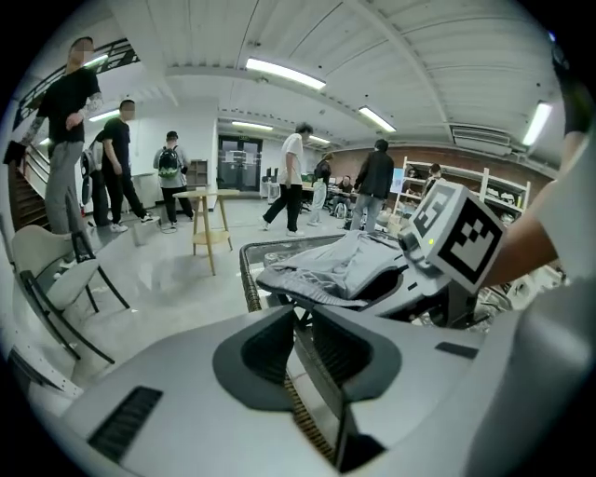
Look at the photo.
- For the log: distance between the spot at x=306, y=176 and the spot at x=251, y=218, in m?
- About 1.660 meters.
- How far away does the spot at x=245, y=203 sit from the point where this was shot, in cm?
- About 441.4 centimeters from the camera.
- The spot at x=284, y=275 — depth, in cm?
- The depth is 21.8 centimeters.
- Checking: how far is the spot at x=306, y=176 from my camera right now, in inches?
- I'd say 128.9 inches.
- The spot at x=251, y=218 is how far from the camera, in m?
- Estimated at 2.930 meters.
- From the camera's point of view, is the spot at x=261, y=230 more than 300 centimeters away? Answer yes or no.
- no
